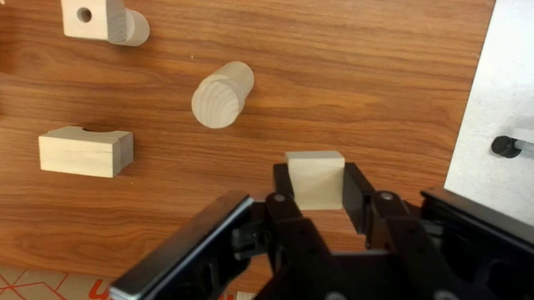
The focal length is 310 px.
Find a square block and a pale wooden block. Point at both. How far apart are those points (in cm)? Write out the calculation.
Square block: pixel (93, 17), depth: about 20.8 cm
Pale wooden block: pixel (316, 167), depth: about 16.5 cm
Offset in the image plane: about 17.5 cm
Depth offset = 20.8 - 16.5 = 4.3 cm
Total distance = sqrt(offset in the image plane^2 + depth offset^2) = sqrt(17.5^2 + 4.3^2) = 18.0 cm
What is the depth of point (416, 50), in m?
0.258
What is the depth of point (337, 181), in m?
0.167
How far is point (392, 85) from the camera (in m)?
0.267
